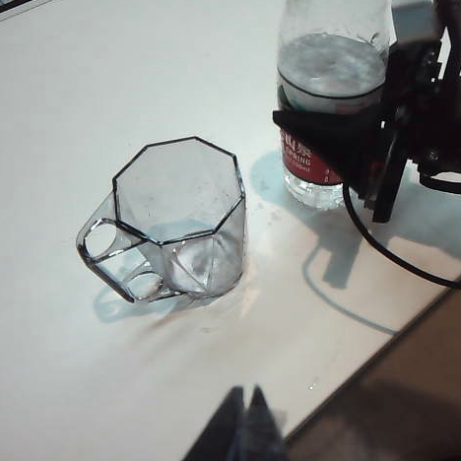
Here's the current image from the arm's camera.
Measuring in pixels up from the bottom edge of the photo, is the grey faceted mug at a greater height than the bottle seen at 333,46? no
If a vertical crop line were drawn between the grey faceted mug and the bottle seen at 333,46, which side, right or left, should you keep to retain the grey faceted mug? left
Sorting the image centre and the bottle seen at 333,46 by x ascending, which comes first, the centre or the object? the centre
